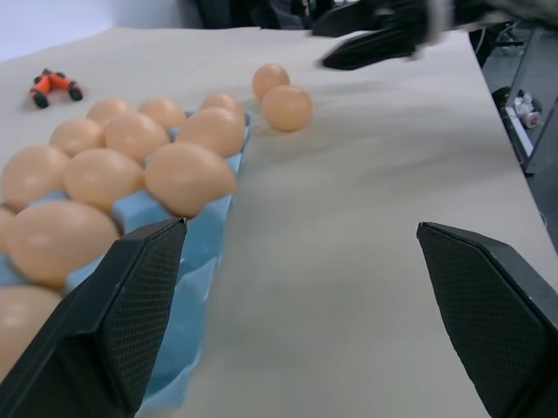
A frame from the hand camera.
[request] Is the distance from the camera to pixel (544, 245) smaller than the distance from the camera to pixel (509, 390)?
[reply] nope
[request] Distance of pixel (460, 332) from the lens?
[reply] Depth: 3in.
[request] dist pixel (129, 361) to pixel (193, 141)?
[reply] About 8in, straight-line.
